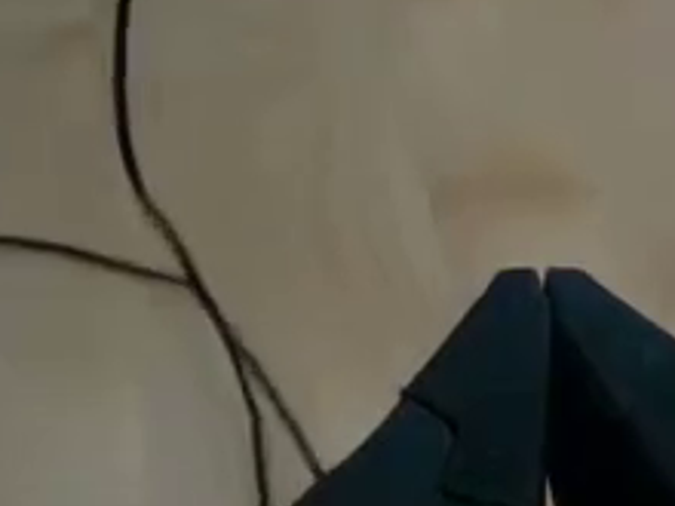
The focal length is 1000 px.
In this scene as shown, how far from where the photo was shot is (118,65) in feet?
1.083

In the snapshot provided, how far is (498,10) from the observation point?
33.0cm

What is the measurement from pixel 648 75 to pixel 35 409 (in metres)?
0.204

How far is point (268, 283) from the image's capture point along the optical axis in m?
0.280

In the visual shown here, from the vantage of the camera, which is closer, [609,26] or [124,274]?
[124,274]

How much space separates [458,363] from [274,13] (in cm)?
27.4

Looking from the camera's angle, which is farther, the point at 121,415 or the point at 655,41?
the point at 655,41

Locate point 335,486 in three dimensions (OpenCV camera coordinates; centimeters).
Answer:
(0.0, 1.4, 6.4)

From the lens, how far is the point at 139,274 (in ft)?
0.938

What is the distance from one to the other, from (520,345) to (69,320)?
215mm

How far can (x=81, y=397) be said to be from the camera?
267 millimetres

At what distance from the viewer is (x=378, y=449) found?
0.225 ft

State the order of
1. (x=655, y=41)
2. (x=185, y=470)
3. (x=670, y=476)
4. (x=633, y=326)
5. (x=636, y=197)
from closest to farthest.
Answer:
(x=670, y=476) < (x=633, y=326) < (x=185, y=470) < (x=636, y=197) < (x=655, y=41)

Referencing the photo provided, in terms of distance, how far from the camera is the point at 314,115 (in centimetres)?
31.2

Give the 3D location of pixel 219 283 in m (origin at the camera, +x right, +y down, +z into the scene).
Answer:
(-0.031, 0.008, 0.281)

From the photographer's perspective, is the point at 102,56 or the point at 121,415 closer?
the point at 121,415

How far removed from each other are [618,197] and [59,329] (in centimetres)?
15.9

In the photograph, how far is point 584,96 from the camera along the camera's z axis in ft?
1.003

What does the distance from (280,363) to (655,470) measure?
205 mm

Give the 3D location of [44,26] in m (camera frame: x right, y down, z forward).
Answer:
(-0.099, -0.078, 0.345)

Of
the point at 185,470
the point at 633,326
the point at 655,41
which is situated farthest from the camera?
the point at 655,41

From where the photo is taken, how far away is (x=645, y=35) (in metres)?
0.317

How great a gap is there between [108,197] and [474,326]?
0.749ft
